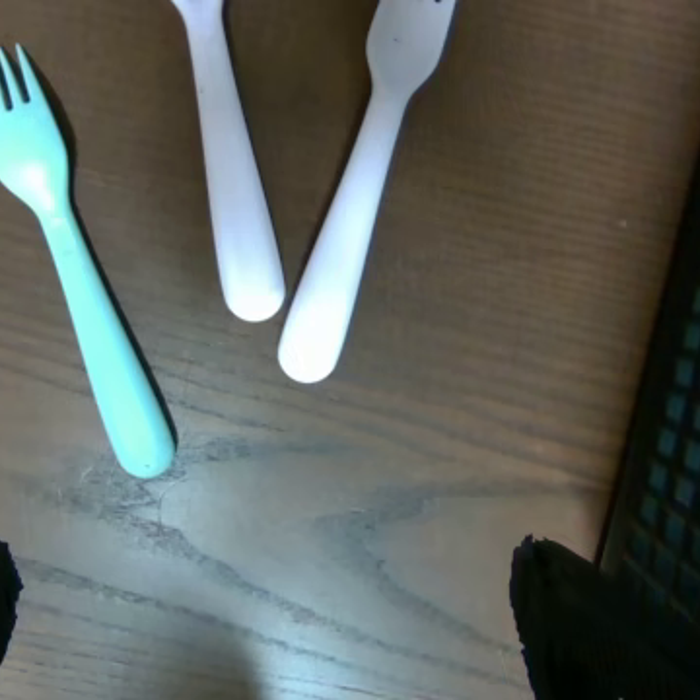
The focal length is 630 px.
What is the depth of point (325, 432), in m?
0.24
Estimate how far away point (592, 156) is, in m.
0.23
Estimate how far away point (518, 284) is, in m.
0.23
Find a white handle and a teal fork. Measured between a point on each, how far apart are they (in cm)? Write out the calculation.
White handle: at (319, 317), depth ≈ 22.7 cm
Teal fork: at (26, 146), depth ≈ 21.2 cm
Difference in the image plane ≈ 11.5 cm
Depth difference = 22.7 − 21.2 = 1.5 cm
Distance = √(difference in the image plane² + depth difference²) = √(11.5² + 1.5²) = 11.6 cm
